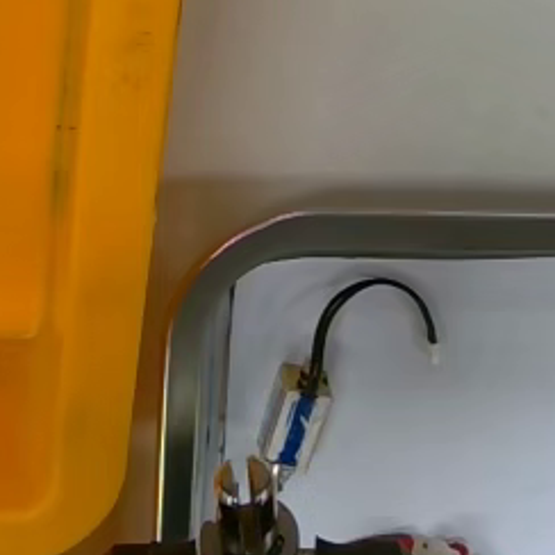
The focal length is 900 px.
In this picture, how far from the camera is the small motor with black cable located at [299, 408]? 10.7 inches.
